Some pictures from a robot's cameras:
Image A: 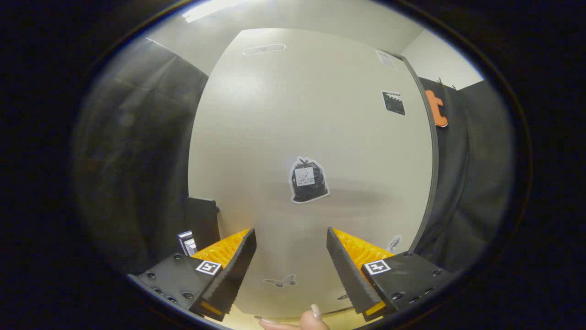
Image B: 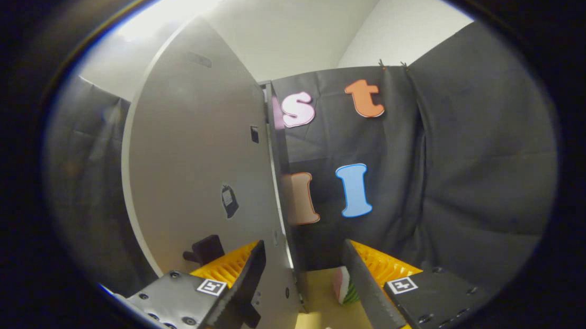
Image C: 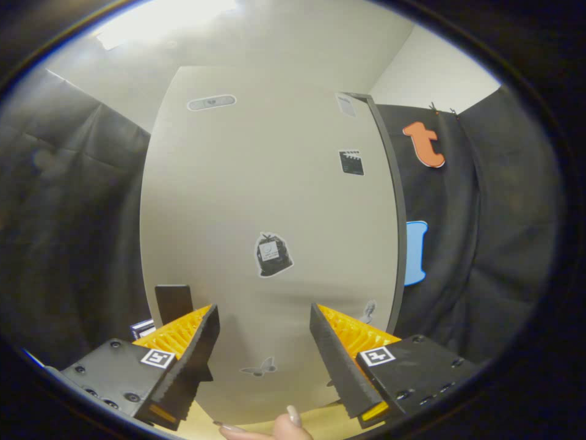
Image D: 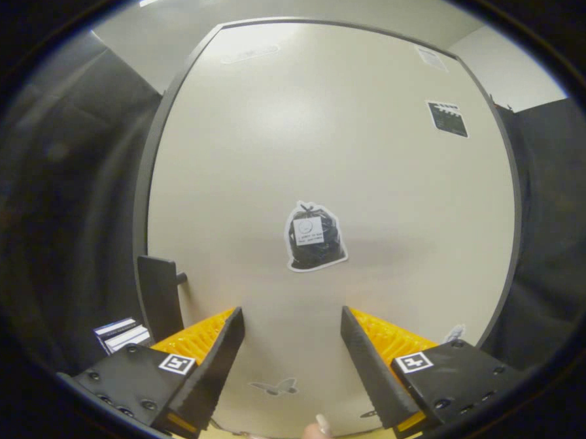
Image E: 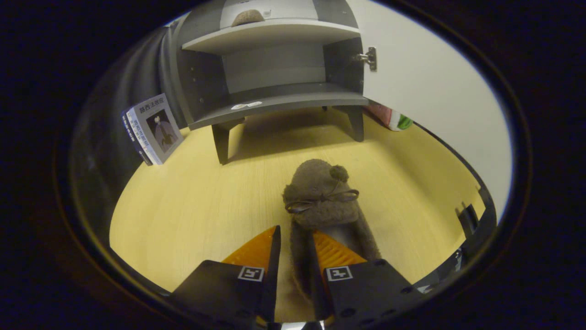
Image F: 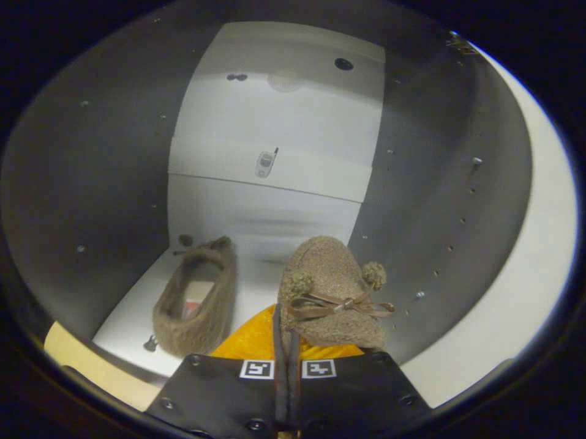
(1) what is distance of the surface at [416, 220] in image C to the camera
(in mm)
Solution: Somewhere near 659mm.
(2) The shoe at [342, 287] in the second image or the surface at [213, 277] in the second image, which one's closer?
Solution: The surface at [213, 277] in the second image is in front.
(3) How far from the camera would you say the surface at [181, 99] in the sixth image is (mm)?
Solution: It's roughly 236mm from the lens.
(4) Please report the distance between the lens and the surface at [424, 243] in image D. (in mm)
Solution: The depth is 123mm.
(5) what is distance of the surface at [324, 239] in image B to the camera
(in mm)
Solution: 792mm or so.
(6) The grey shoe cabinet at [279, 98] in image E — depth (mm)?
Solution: It's about 248mm away.
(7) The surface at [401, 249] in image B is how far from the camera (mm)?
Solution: Roughly 684mm from the viewpoint.
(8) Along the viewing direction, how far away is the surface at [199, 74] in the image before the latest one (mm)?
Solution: I'd estimate 189mm.
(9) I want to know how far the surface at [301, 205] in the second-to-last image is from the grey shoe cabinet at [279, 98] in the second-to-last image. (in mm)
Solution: Around 224mm.
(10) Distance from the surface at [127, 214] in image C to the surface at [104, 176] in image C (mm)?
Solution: Just about 229mm.
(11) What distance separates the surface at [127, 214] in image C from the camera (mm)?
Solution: Maybe 654mm.
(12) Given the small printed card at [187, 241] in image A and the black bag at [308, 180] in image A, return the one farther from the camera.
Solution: The farther one is the small printed card.
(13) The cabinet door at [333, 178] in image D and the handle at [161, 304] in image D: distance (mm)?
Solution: Roughly 147mm.
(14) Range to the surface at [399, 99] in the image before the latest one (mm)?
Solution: It's about 158mm away.
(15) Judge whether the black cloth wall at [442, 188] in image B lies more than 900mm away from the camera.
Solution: No.
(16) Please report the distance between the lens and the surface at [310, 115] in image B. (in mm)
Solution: About 810mm.
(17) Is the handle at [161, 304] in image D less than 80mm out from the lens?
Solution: No.
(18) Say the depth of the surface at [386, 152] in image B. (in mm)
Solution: Roughly 703mm.
